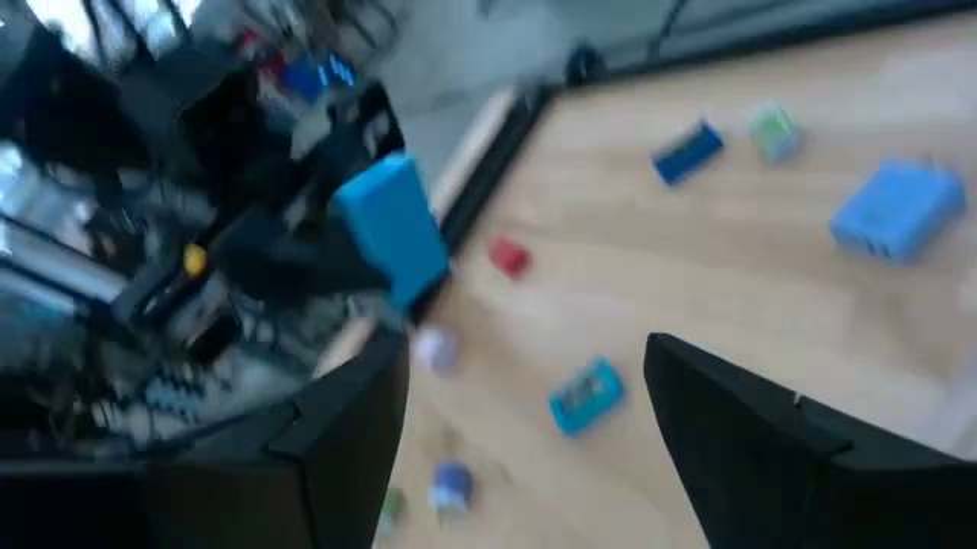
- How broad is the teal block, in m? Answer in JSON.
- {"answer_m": 0.038}
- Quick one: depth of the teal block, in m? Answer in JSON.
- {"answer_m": 0.219}
